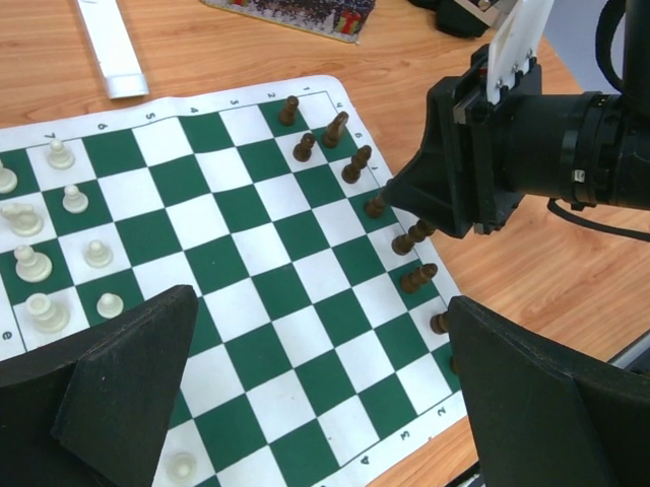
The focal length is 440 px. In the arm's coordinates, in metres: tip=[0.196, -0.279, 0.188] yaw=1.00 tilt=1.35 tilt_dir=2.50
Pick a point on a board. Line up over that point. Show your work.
Board: pixel (322, 390)
Going straight down, the gripper lands at: (238, 383)
Error right in the picture ≈ 0.061 m
Error up in the picture ≈ 0.000 m
Picture right, in the arm's axes = (cos(yaw), sin(yaw)) = (cos(1.00), sin(1.00)) = (0.540, 0.841)
Picture up, in the arm's axes = (-sin(yaw), cos(yaw)) = (-0.841, 0.540)
Move = error right × picture right + error up × picture up = 0.061 × (0.540, 0.841) + 0.000 × (-0.841, 0.540) = (0.033, 0.051) m
Target = tip + move = (0.196, -0.279) + (0.033, 0.051) = (0.229, -0.228) m
Distance to move = √(0.033² + 0.051²) = 0.061 m
Lined up before the move (within 0.02 m)? 0.061 ≥ 0.02, so no
